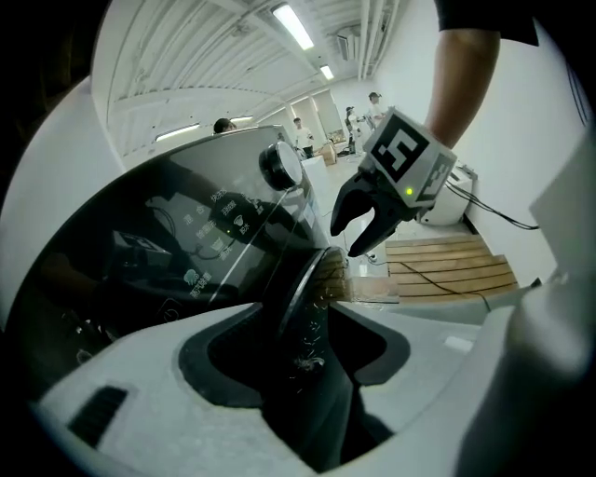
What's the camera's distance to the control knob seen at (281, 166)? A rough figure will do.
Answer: In camera coordinates, the control knob seen at (281, 166) has a depth of 16 centimeters.
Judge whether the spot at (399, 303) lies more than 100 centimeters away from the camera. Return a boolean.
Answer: false
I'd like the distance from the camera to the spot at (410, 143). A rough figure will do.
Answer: Measured from the camera, the spot at (410, 143) is 10 centimeters away.
